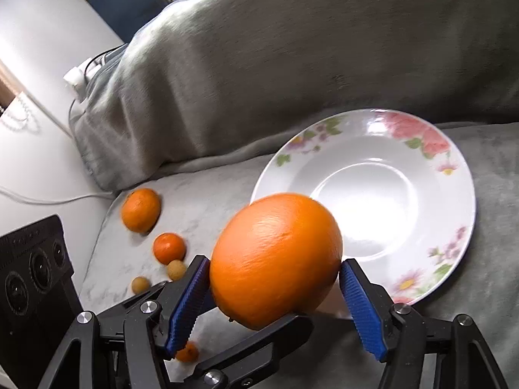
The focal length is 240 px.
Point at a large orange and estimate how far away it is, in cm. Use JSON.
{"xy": [275, 257], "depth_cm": 9.8}
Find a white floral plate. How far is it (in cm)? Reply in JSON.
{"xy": [370, 188], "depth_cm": 18.8}
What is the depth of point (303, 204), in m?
0.117
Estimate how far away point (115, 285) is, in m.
0.306
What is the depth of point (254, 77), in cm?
19.7
